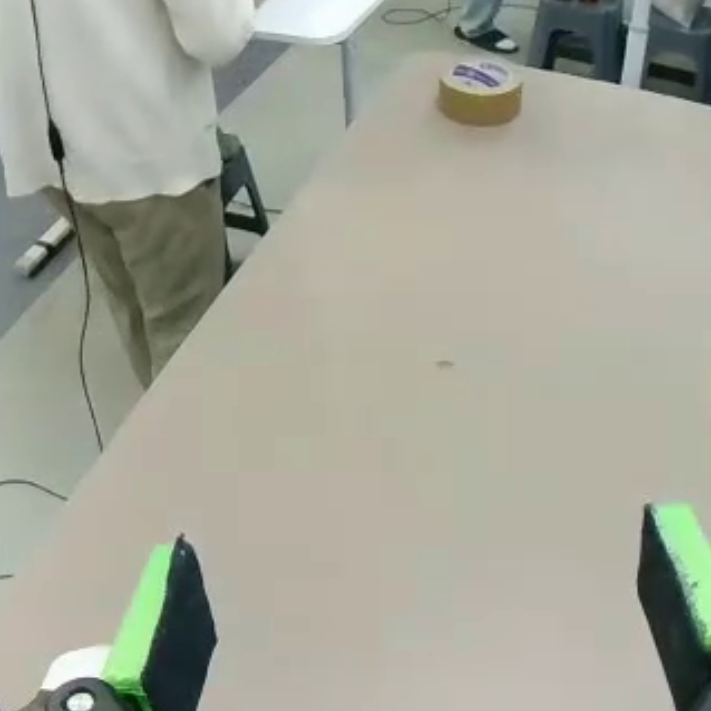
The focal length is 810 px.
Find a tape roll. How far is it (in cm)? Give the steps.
Position in the image: (482, 94)
Edge pixels: (440, 93), (520, 93)
Span in the image = 520 − 440 = 80 px
Actual span ≈ 10.4 cm
Depth = focal length × actual span ÷ span in the image = 810 × 10.4 ÷ 80 = 105.3 cm
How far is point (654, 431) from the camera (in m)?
0.663
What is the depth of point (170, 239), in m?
1.236
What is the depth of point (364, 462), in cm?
66.0
